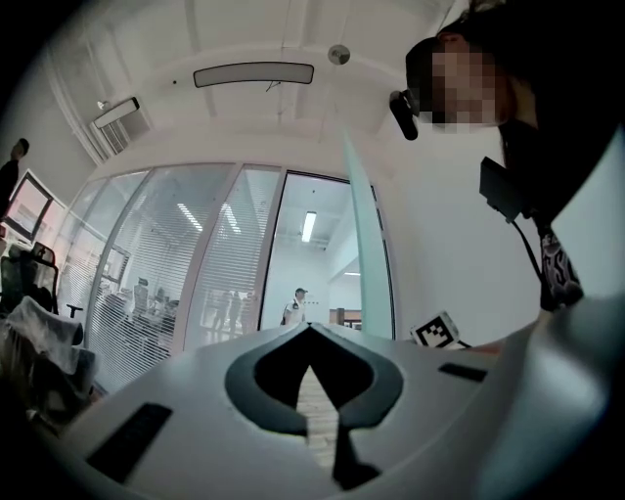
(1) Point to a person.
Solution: (x=294, y=306)
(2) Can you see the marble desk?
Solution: No.
